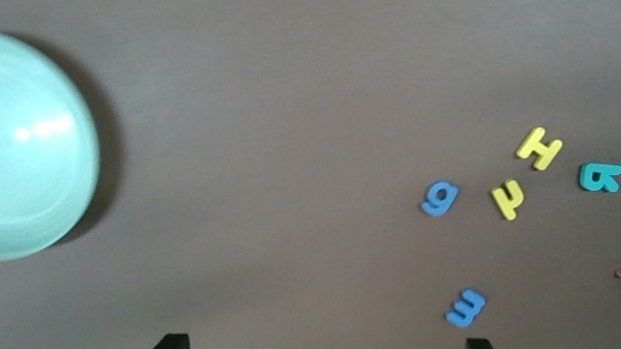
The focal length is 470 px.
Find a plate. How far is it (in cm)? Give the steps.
Position in the image: (33, 128)
Endpoints: (34, 49), (34, 252)
Span in the image = 252 - 49 = 203 px
Actual span ~ 17.8 cm
Depth = focal length * actual span / span in the image = 470 * 17.8 / 203 = 41.2 cm
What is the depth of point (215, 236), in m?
0.439
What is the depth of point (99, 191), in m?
0.428
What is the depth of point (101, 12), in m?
0.397
